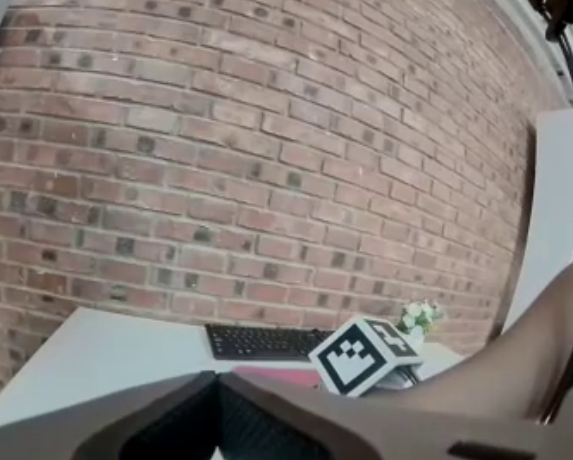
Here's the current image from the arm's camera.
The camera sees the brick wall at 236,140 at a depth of five hundred eighty-seven millimetres.
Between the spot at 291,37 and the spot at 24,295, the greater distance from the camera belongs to the spot at 291,37.
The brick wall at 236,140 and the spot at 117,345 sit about five hundred thirteen millimetres from each other.
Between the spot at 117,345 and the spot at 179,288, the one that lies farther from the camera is the spot at 179,288.
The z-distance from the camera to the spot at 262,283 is six hundred fifty-three millimetres.
